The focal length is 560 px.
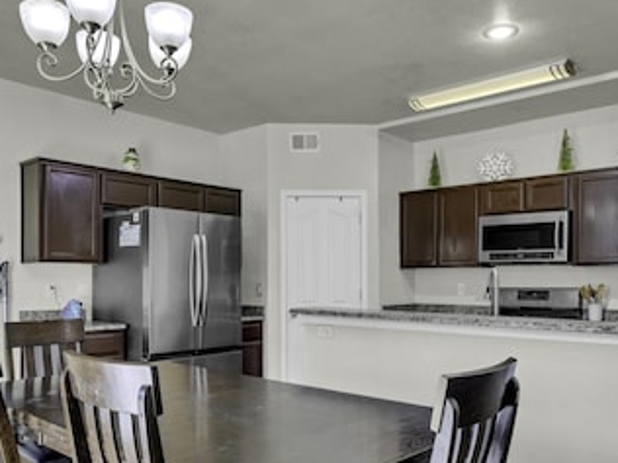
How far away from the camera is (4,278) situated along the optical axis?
4.09 metres

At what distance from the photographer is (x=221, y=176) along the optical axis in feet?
19.3

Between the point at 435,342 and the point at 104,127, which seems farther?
the point at 104,127

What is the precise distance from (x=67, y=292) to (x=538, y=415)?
11.9 ft

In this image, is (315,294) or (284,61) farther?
(315,294)

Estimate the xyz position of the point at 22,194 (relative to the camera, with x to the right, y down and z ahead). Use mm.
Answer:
(-2185, -270, 4282)

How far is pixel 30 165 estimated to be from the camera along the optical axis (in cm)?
423

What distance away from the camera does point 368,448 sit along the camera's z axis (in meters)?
1.52

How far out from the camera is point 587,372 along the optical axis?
8.32ft

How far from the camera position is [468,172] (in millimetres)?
5668

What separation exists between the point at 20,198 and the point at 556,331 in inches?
150

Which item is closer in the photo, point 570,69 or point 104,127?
point 570,69

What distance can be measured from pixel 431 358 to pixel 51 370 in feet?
6.65

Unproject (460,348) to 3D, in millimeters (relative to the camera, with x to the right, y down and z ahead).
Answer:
(798, 626, 2926)

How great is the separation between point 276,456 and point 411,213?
176 inches

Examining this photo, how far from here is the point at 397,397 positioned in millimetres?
3174

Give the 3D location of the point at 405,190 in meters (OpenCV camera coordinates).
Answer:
(0.99, -0.40, 5.86)

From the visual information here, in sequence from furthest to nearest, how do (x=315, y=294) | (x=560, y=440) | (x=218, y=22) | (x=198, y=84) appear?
1. (x=315, y=294)
2. (x=198, y=84)
3. (x=218, y=22)
4. (x=560, y=440)

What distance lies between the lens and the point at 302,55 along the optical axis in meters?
3.89

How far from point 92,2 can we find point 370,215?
3782 mm

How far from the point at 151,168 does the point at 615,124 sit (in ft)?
13.3

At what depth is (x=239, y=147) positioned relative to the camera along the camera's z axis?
576 centimetres

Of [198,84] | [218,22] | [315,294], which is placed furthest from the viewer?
[315,294]
